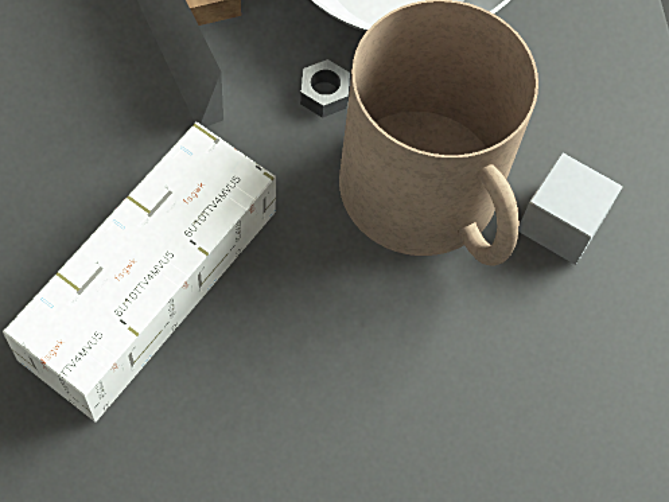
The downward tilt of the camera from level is 66°.
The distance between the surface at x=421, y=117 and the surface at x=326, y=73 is 0.058 m.
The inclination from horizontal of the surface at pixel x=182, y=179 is 0°.
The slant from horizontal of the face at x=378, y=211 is 90°.
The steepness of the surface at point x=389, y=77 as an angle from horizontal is 90°.
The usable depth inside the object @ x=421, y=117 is 0.103 m.
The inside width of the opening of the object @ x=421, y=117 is 0.083 m.
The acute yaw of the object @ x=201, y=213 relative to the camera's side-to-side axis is 54°.
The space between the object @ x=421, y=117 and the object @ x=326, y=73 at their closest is 0.017 m.
